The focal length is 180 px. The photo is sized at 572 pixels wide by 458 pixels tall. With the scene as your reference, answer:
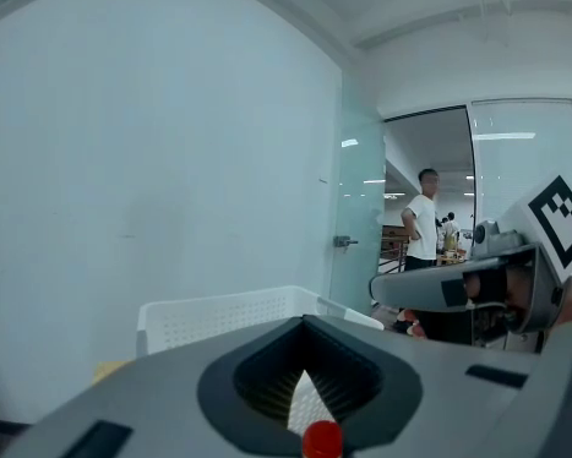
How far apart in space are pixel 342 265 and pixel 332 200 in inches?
18.90

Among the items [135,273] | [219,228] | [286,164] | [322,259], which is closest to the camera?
[135,273]

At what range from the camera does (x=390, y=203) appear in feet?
12.360

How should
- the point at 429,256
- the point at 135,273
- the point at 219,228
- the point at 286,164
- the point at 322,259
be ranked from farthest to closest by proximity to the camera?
1. the point at 429,256
2. the point at 322,259
3. the point at 286,164
4. the point at 219,228
5. the point at 135,273

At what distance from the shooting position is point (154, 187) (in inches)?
24.64

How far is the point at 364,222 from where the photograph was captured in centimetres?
148.6

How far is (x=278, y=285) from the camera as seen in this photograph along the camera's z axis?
3.408 feet

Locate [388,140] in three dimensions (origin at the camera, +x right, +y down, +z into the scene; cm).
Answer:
(140.7, -123.5, 217.1)

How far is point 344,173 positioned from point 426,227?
3.175 feet

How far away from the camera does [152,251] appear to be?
638mm

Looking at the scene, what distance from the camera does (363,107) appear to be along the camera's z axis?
4.622ft

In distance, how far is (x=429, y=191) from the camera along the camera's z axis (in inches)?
57.75

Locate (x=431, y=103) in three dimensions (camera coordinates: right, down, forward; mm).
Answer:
(1418, -1251, 1284)

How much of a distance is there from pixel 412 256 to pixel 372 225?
0.485 m

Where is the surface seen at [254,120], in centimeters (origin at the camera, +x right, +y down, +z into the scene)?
(-16.9, -54.9, 85.5)

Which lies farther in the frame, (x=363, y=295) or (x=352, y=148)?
(x=363, y=295)

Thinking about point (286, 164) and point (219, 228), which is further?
point (286, 164)

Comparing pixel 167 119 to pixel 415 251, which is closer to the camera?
pixel 167 119

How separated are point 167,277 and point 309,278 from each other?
32.73 inches

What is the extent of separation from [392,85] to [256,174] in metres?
1.948

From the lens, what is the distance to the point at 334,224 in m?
1.345

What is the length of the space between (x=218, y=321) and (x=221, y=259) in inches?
19.13

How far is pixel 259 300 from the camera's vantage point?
1.365 ft
